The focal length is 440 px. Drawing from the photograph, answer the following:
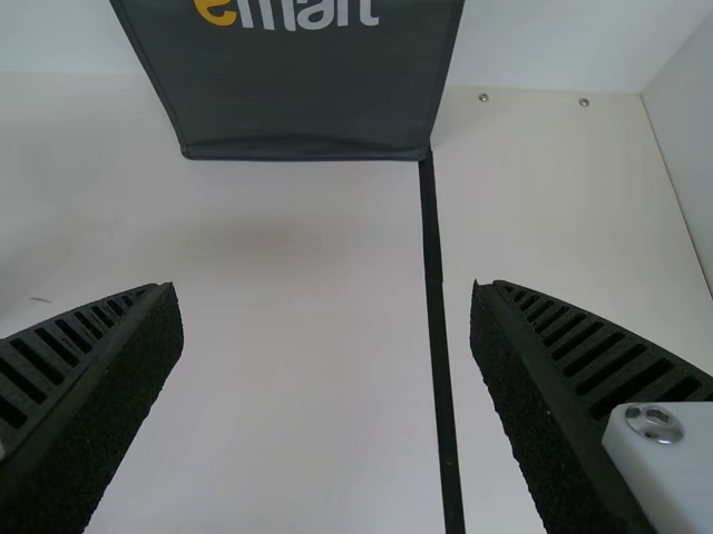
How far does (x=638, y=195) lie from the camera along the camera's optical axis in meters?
0.533

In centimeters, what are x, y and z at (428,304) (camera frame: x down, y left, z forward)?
(4.0, -7.4, 46.0)

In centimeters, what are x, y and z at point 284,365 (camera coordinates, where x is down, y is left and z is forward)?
(9.6, 7.1, 42.7)

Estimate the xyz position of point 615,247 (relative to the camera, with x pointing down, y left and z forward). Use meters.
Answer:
(-0.022, -0.297, 0.500)

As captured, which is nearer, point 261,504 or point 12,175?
point 261,504

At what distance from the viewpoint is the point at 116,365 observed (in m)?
0.084

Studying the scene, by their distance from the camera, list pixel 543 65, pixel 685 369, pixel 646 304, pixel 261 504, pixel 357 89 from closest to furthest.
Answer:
pixel 685 369 < pixel 261 504 < pixel 357 89 < pixel 646 304 < pixel 543 65

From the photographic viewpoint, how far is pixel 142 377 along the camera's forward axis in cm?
9.4

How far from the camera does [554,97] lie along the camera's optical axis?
1.958 feet

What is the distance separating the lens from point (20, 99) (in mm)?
554

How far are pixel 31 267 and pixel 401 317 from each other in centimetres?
39.5

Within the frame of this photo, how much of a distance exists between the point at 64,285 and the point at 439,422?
40.6 centimetres

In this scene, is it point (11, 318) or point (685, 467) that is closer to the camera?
point (685, 467)

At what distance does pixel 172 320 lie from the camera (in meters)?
0.111

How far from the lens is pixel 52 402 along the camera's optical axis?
0.071 m

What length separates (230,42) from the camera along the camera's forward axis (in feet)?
1.231

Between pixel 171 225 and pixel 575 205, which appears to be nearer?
pixel 171 225

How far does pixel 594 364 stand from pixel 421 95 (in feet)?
1.359

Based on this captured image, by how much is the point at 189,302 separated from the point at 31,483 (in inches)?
16.07

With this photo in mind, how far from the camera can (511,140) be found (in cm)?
56.0

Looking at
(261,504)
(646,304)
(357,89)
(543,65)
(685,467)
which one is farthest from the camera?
(543,65)

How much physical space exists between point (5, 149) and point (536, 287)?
64.2 centimetres

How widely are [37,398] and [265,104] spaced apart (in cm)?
41.9
